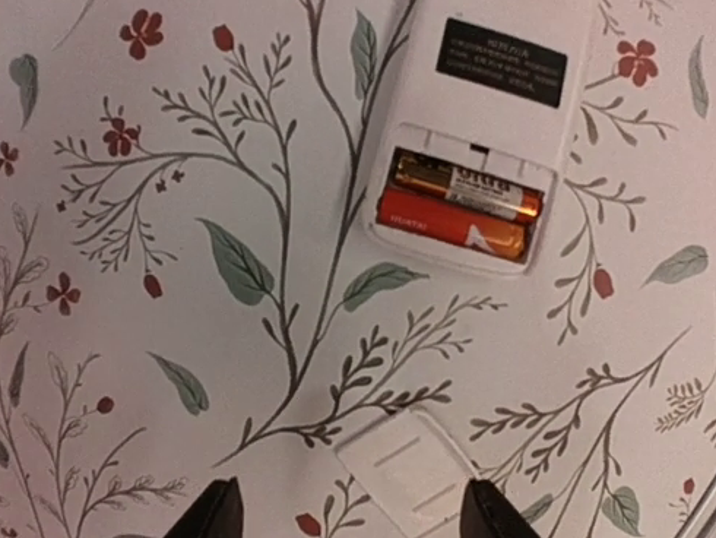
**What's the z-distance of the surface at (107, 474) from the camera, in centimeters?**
16.2

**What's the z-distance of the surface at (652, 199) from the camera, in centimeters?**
15.0

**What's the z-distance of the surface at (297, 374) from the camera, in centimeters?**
15.7

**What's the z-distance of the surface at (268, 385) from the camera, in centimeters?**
15.7

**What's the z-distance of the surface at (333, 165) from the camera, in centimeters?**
14.8

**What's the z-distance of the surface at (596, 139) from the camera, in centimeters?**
14.7

